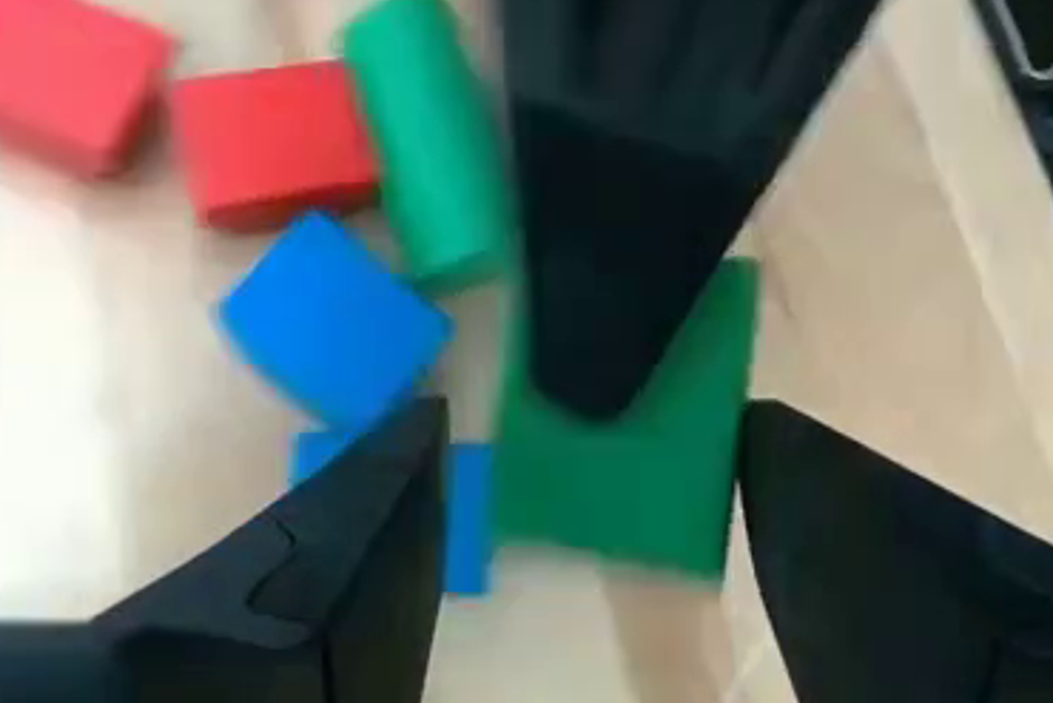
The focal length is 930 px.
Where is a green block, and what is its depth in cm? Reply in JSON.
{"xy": [613, 488], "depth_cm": 11.1}
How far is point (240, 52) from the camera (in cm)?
21.4
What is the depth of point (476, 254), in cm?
18.9
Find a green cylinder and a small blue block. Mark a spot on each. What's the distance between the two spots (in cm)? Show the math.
Green cylinder: at (425, 103), depth ≈ 19.5 cm
Small blue block: at (337, 328), depth ≈ 18.1 cm
Offset across the image ≈ 5.0 cm
Depth offset = 19.5 - 18.1 = 1.4 cm
Distance = √(offset across the image² + depth offset²) = √(5.0² + 1.4²) = 5.2 cm
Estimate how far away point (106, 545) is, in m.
0.174
